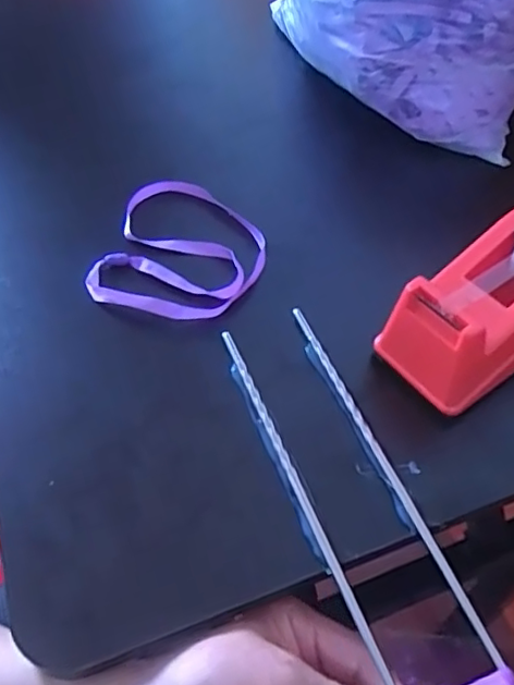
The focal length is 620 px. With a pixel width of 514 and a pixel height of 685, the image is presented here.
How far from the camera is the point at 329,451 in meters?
0.361

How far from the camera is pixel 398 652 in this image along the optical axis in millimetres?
925

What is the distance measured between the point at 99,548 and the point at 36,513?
38 mm

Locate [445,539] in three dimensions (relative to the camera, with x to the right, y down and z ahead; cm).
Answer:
(15.8, 16.3, 58.4)

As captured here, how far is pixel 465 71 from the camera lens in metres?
0.489

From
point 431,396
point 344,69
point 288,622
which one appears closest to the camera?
point 288,622

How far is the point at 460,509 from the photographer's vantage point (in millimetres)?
343

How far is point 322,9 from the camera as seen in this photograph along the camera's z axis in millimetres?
512

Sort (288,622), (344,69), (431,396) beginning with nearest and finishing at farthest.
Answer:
(288,622) < (431,396) < (344,69)

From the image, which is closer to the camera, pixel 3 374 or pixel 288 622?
pixel 288 622

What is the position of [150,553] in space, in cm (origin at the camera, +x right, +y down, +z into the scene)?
(-5.4, 10.4, 32.8)

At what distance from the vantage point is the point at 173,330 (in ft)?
1.324

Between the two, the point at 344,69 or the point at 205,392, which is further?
the point at 344,69

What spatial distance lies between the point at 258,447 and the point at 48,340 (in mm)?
152

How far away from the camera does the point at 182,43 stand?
2.218 feet

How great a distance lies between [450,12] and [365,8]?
0.210ft

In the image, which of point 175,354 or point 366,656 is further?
point 175,354

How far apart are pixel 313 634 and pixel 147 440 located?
0.407 ft

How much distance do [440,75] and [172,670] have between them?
446 mm

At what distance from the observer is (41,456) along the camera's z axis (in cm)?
34.7

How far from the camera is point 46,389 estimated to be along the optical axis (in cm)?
37.4

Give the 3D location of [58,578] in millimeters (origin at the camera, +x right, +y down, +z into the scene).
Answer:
(-99, 115, 320)

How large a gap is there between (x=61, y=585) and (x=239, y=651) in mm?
90
